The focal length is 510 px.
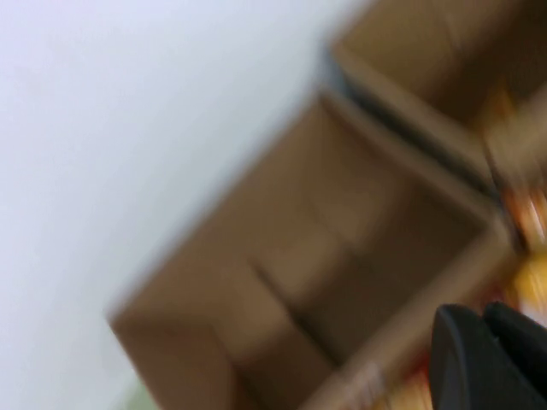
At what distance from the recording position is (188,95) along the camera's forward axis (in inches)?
15.01

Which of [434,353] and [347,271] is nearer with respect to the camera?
[434,353]

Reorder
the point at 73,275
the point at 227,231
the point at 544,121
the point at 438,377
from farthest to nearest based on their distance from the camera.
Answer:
the point at 227,231 → the point at 73,275 → the point at 544,121 → the point at 438,377

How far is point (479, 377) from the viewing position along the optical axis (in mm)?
81

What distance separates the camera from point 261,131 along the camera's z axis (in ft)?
1.506

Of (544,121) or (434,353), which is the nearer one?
(434,353)

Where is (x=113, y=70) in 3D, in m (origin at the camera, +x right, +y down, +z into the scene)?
(-0.100, -0.090, 0.331)

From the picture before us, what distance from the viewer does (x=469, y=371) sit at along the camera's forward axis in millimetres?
82

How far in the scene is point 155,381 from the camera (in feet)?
1.544

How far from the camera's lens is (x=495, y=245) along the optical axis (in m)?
0.343

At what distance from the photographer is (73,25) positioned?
0.296 meters

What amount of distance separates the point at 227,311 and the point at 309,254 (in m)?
0.123

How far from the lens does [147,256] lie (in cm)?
48.6

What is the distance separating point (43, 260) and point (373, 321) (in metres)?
0.309

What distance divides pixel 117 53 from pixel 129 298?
0.856 feet

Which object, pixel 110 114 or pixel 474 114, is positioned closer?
pixel 110 114

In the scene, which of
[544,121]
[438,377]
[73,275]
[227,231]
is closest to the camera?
[438,377]

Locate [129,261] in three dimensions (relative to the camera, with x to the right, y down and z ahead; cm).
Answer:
(-12.9, 4.6, 47.6)

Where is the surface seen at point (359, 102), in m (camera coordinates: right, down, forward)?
(0.077, -0.094, 0.446)

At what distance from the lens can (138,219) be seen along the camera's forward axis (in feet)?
1.455

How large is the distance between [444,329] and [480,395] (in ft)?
0.092

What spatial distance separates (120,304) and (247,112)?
0.228 metres

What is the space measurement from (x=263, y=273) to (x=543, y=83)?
13.18 inches
